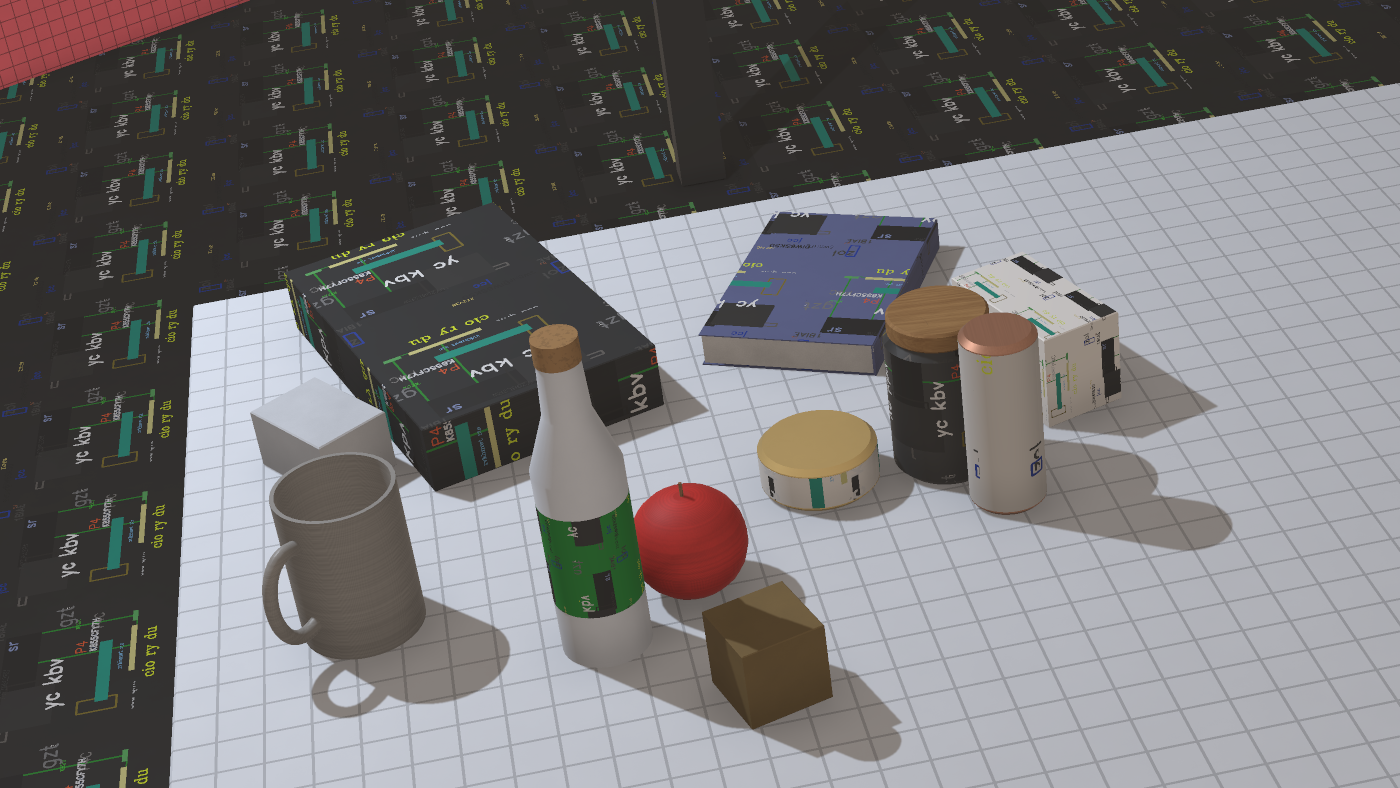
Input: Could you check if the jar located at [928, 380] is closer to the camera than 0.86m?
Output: no
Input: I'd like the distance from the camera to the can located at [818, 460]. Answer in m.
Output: approx. 1.66m
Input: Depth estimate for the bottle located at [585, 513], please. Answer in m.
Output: approx. 1.48m
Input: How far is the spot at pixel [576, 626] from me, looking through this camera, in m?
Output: approx. 1.53m
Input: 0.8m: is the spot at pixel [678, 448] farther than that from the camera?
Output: yes
